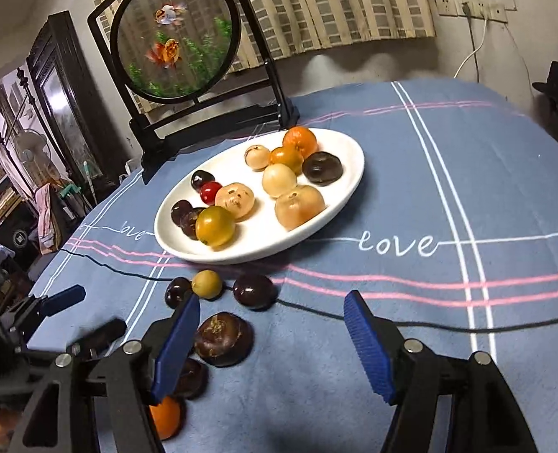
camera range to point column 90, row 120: 115.7 cm
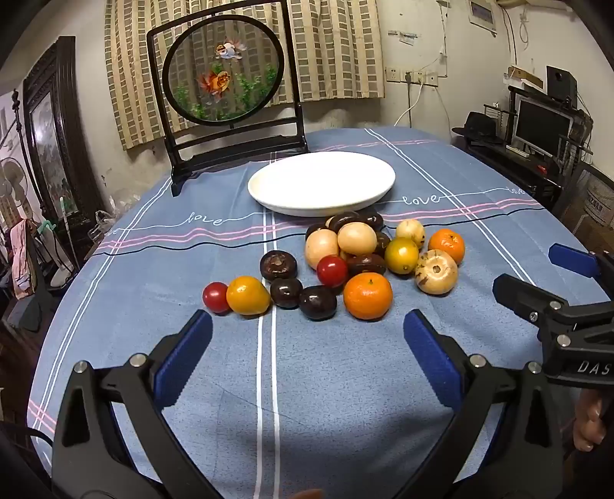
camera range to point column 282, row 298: 21.7 cm
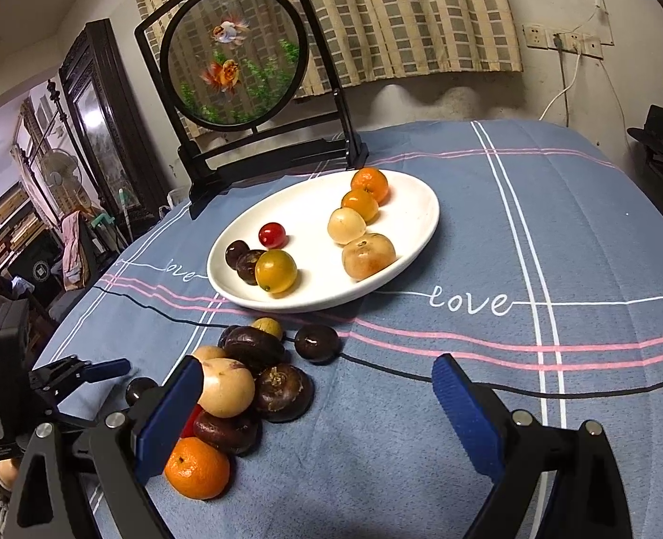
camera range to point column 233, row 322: 26.4 cm
